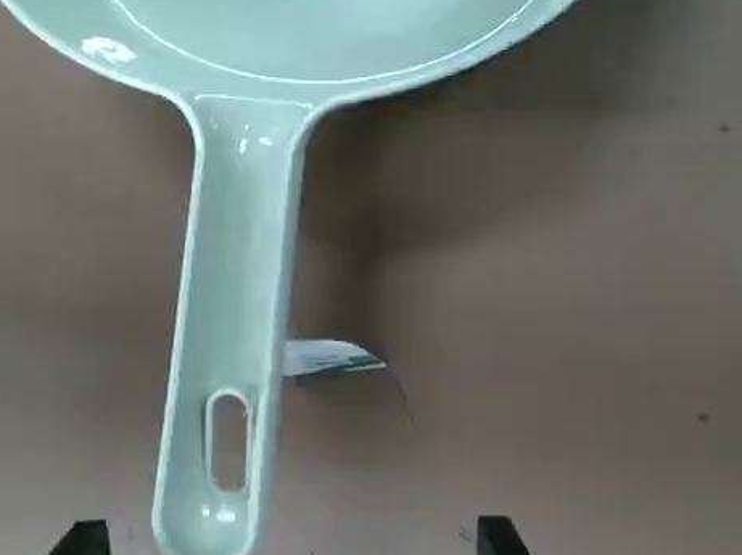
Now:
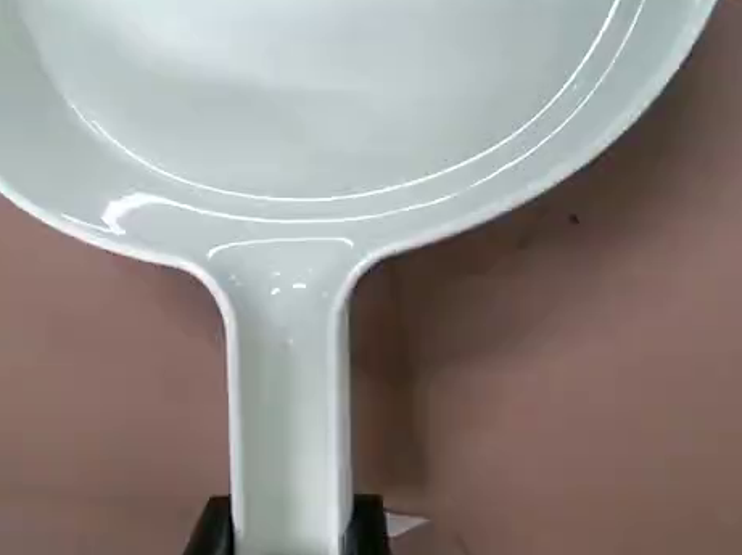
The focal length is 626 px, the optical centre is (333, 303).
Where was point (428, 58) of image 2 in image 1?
out of view
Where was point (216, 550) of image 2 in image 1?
on the gripper
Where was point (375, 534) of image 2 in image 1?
on the gripper
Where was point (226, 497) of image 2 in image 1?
on the gripper
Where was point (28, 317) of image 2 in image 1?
out of view
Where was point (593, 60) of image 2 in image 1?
out of view
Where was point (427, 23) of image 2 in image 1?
out of view
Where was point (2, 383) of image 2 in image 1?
out of view
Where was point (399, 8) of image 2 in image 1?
out of view
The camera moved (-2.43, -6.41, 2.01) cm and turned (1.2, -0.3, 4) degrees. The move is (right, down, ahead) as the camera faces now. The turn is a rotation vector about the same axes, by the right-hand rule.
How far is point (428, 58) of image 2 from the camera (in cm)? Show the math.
Same point in image 1: out of view, so can't triangulate
Estimated depth ≈ 20.3 cm
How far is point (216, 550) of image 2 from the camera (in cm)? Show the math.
Same point in image 1: it moves with the camera, so can't triangulate
Estimated depth ≈ 12.4 cm
